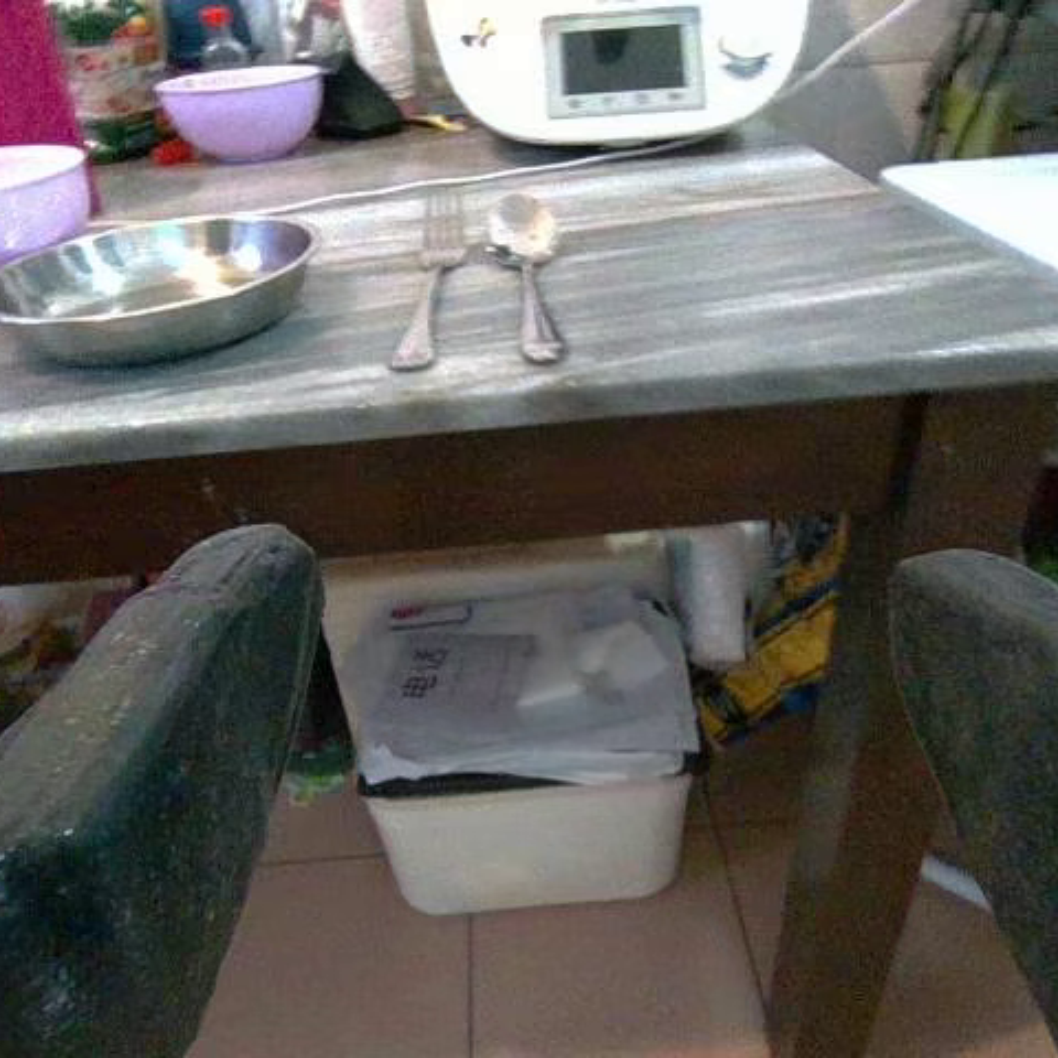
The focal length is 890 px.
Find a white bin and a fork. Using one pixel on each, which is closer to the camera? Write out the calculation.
White bin: pixel (521, 827), depth ~ 88.2 cm
Fork: pixel (417, 340), depth ~ 40.1 cm
Compare the depths: 40.1 < 88.2
Closer: fork
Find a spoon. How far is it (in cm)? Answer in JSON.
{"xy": [530, 267], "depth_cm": 46.5}
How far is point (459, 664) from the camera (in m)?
0.89
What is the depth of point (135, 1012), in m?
0.06
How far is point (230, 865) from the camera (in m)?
0.07
